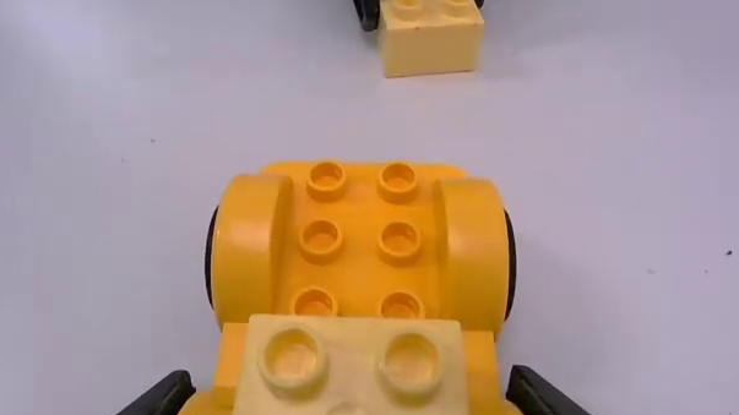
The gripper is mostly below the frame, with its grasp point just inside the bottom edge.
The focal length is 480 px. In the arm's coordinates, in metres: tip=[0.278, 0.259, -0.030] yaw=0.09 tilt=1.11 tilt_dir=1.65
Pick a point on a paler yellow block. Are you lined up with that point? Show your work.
Paler yellow block: pixel (429, 14)
Spot straight below the gripper: (351, 397)
Error right in the picture ≈ 0.026 m
Error up in the picture ≈ 0.119 m
Picture right, in the arm's axes = (cos(yaw), sin(yaw)) = (cos(0.09), sin(0.09)) = (0.996, 0.090)
Picture up, in the arm's axes = (-sin(yaw), cos(yaw)) = (-0.090, 0.996)
Move = error right × picture right + error up × picture up = 0.026 × (0.996, 0.090) + 0.119 × (-0.090, 0.996) = (0.015, 0.121) m
New position = tip + move = (0.278, 0.259) + (0.015, 0.121) = (0.293, 0.380) m
Length of the move = √(0.015² + 0.121²) = 0.122 m
Lined up (within 0.02 m)? 0.122 ≥ 0.02, so no
